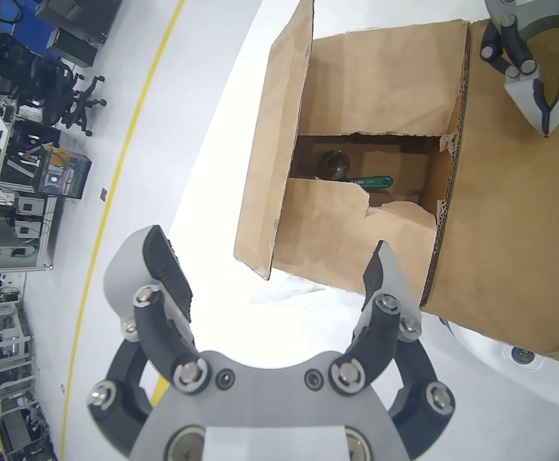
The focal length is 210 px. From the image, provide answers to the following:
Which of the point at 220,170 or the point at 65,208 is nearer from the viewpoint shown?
the point at 220,170

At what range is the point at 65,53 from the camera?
2.194 m

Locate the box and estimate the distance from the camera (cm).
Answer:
(371, 87), 23.5 cm

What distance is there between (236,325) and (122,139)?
2213mm

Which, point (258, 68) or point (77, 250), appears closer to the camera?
point (258, 68)

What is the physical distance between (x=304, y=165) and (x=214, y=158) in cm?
26.3

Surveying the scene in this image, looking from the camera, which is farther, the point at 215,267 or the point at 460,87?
the point at 215,267

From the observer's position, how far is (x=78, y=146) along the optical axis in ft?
7.692

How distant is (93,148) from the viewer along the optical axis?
215.3cm

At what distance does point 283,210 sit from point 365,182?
0.182 meters

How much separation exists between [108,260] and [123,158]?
0.951 meters

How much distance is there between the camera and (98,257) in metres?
1.964

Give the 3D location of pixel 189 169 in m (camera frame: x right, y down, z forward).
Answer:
(-0.574, -0.440, 1.458)

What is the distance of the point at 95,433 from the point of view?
1.894 m

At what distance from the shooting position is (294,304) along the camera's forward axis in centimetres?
43.0

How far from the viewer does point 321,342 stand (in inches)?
15.80

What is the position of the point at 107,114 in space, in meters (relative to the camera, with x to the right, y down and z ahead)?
(-1.710, -1.227, 2.067)

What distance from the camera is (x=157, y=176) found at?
161.2 centimetres
